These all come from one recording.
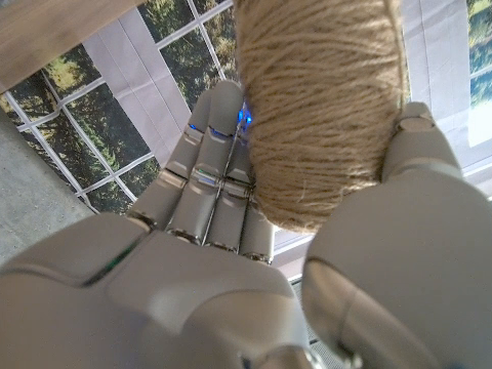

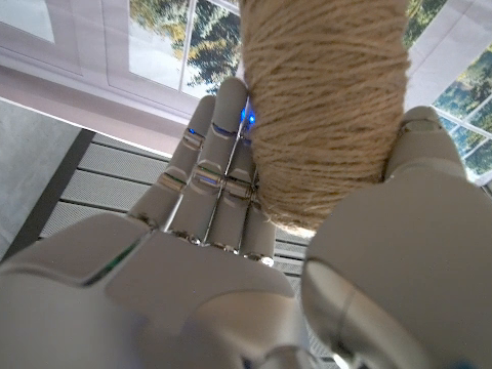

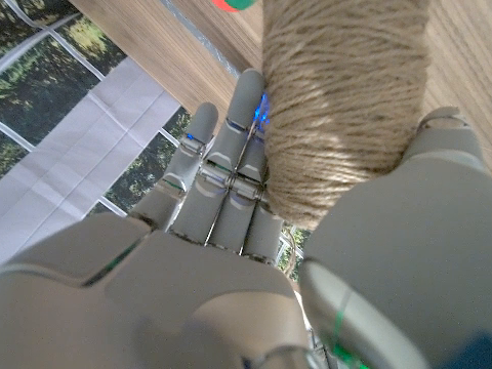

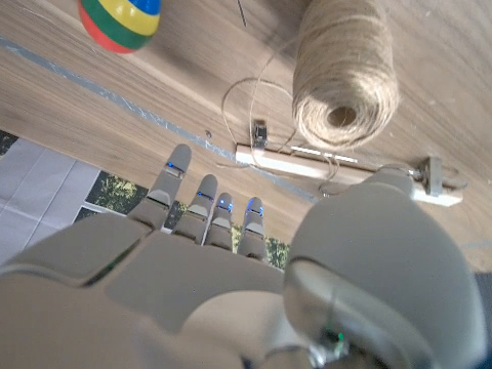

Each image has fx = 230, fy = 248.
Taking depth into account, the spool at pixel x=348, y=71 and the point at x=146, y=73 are 24.4 centimeters apart.
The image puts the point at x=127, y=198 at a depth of 53.9 centimeters.
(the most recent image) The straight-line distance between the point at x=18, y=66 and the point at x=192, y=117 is 23.7 centimeters.
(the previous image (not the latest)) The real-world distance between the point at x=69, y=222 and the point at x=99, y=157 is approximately 14.2 centimeters.
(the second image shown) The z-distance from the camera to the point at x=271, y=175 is 9.9 centimeters.
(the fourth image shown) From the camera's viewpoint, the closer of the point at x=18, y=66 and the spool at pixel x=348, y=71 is the spool at pixel x=348, y=71.
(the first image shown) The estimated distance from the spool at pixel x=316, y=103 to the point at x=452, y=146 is 86.5 centimeters.
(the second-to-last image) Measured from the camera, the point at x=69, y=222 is 48.1 centimeters away.
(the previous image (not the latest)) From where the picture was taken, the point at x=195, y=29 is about 35.0 centimeters away.
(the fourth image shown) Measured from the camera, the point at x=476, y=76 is 21.8 centimeters away.
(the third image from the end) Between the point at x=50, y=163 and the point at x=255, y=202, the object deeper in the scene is the point at x=50, y=163.
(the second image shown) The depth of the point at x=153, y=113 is 62.6 centimeters.
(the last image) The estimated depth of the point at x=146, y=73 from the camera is 28.8 centimeters.
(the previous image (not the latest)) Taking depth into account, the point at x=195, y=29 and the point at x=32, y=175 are 42.6 centimeters apart.
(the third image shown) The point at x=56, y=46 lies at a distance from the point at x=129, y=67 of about 13.8 centimeters.
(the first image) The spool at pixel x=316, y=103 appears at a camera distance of 8.3 centimeters.
